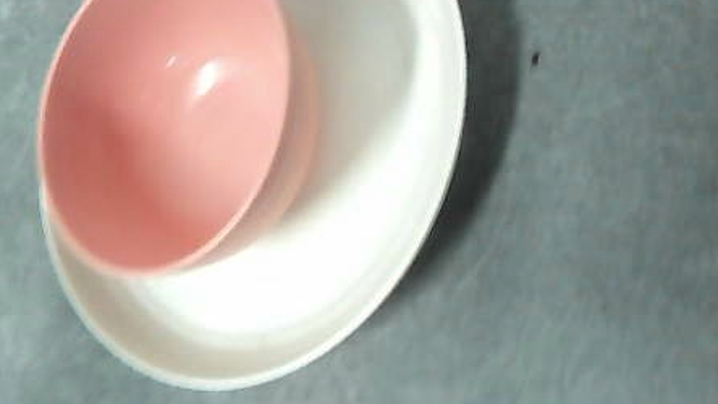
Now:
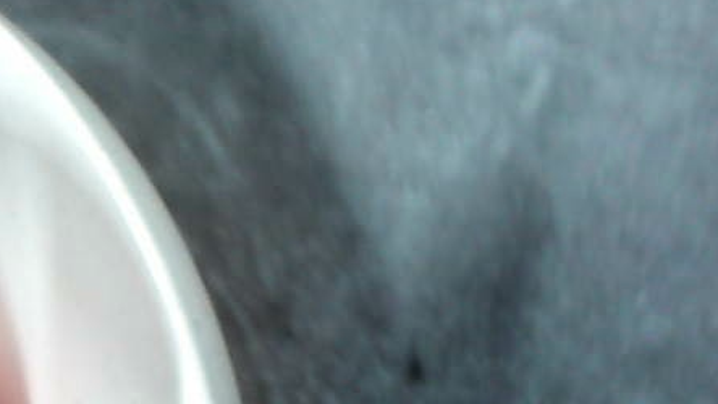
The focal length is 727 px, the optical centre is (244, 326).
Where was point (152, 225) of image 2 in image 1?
out of view
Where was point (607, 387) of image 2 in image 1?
[624, 45]
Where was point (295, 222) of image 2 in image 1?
[476, 1]
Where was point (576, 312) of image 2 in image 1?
[611, 16]
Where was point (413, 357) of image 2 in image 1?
[534, 53]
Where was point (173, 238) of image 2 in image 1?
out of view
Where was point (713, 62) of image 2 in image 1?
out of view
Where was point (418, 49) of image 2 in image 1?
out of view
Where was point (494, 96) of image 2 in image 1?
out of view
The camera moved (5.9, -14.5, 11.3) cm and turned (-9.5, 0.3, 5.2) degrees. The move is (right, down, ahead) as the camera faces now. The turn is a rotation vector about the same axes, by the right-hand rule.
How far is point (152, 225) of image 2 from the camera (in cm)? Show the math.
In image 1: out of view, so can't triangulate
Depth ≈ 10.8 cm
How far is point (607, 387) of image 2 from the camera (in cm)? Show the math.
In image 1: (624, 45)
Lens distortion: small
Corrected for the turn = (624, 45) rotated by (9.5, -0.3, -5.2) degrees = (617, -141)
Parallax in y = -141 − 387 = -528 px
Pixels from centre = -141 − 326 = -467 px
Depth = (focal length × move down − pixels from centre × move ahead) ÷ parallax = (727 × (-14.5) − (-467) × 11.3) ÷ (-528) = (-10541.5 − (-5277.1)) ÷ (-528) = -5264.4 ÷ (-528) = 10.0 cm
